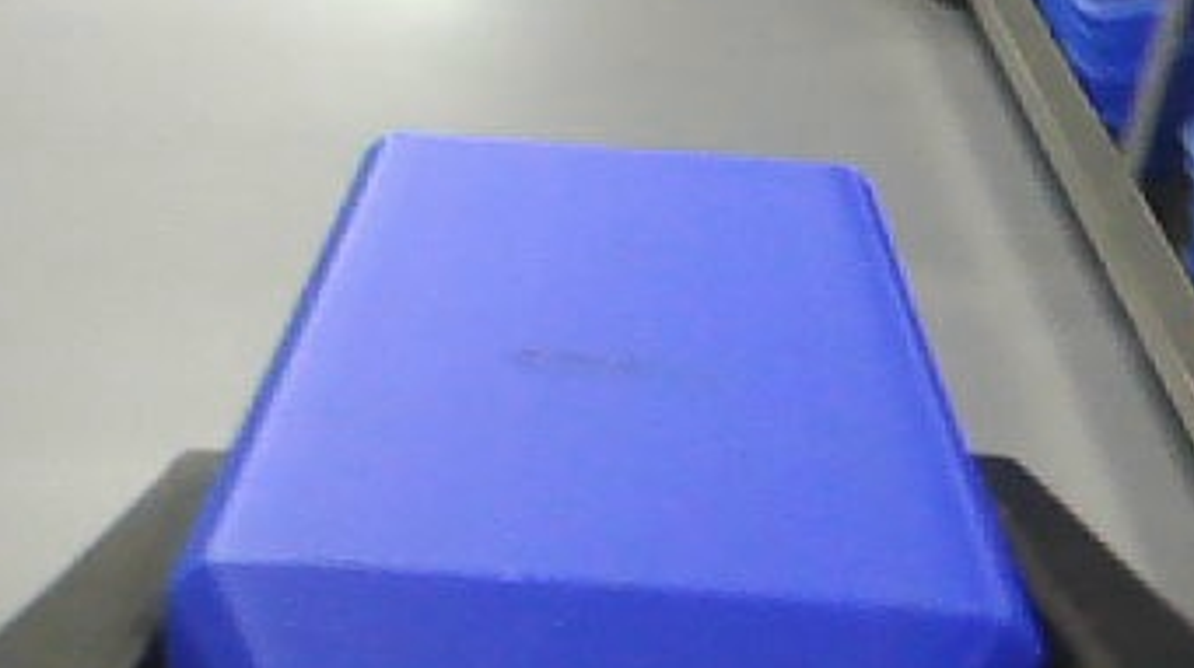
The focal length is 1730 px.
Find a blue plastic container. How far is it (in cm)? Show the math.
Position in the image: (600, 606)
Opposite edges: (173, 585), (1024, 595)
Size in the image = √((1024 − 173)² + (595 − 585)²) = 851 px
Real size ≈ 4.5 cm
Distance from the camera = focal length × real size / size in the image = 1730 × 4.5 / 851 = 9.1 cm
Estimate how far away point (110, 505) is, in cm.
144.6
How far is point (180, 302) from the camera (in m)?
1.663
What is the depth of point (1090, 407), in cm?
162.4
